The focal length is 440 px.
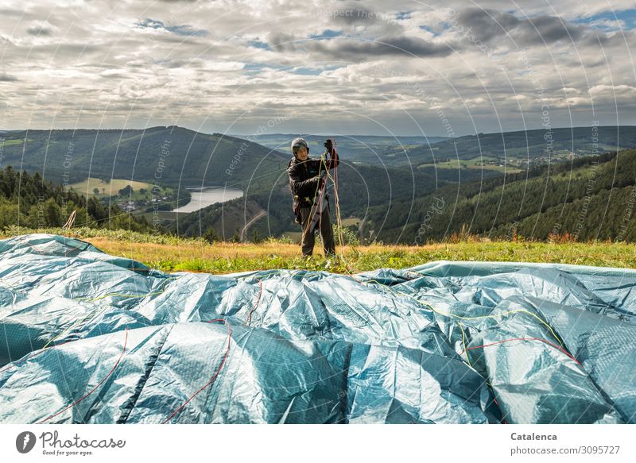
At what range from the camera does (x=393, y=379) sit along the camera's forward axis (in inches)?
164

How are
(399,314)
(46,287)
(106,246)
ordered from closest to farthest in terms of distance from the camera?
1. (399,314)
2. (46,287)
3. (106,246)

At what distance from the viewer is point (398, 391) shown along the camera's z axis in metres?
4.08

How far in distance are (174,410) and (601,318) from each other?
440 centimetres

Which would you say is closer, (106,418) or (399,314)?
(106,418)

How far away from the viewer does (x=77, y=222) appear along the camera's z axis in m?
40.2

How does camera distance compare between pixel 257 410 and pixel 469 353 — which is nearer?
pixel 257 410

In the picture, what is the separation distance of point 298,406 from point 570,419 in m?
2.31

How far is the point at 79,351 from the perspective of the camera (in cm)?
437

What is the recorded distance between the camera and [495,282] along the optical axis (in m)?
6.69

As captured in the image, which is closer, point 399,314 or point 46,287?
point 399,314

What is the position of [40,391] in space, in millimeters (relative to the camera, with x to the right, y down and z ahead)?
(-2599, 1502, 4082)

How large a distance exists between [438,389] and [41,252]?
808 centimetres

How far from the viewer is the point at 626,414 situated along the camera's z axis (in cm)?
368

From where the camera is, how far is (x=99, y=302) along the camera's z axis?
613 cm

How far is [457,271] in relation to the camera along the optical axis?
8297 mm

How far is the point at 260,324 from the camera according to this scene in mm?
5703

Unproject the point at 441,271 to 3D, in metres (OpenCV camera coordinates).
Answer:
(2.34, 0.75, 8.27)

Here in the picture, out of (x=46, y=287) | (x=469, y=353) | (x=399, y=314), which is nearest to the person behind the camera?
(x=469, y=353)

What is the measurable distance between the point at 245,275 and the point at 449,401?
4.94 m

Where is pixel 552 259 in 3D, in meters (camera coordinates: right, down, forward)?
(5.79, 0.69, 10.76)

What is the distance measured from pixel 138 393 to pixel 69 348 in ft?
3.23

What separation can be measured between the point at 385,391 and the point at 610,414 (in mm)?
1852
